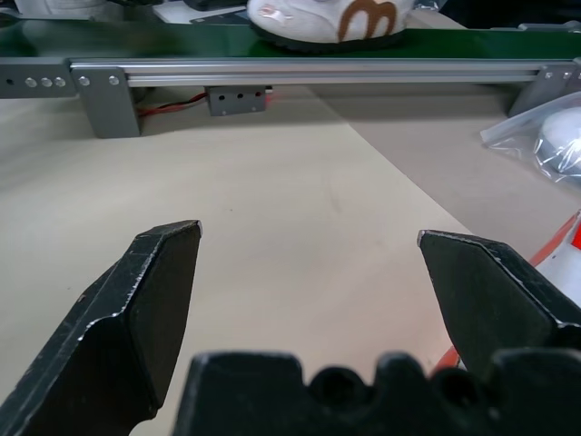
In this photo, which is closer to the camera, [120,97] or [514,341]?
[514,341]

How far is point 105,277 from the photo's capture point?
0.213ft

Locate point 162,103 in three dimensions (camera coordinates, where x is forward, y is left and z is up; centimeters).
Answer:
(37.2, 13.0, 11.8)

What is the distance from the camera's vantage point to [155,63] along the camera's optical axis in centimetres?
29.7

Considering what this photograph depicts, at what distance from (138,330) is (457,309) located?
0.07 metres

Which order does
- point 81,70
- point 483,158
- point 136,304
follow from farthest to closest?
point 483,158 → point 81,70 → point 136,304

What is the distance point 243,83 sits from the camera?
0.32 m

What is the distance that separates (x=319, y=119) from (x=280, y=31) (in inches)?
3.90

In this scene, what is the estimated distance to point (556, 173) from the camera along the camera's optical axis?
339mm

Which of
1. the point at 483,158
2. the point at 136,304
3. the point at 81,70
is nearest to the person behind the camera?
the point at 136,304

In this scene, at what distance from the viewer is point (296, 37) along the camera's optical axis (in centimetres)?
32.9

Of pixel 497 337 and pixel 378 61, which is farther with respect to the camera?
pixel 378 61

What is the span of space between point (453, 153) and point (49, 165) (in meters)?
0.38

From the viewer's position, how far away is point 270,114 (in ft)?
1.27

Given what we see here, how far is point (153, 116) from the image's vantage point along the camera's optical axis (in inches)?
14.31

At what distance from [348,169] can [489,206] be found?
0.423ft

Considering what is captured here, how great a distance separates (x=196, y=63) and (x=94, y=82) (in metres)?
0.08

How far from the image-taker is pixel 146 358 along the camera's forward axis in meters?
0.06

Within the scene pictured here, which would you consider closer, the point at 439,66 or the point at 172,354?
the point at 172,354

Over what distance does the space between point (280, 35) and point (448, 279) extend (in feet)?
1.01

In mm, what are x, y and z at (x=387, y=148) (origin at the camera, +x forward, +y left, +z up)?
(366, -101, 70)

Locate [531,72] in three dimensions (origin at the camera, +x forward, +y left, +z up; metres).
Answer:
(0.388, -0.265, 0.157)

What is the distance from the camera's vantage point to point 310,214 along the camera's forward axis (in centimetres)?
29.1
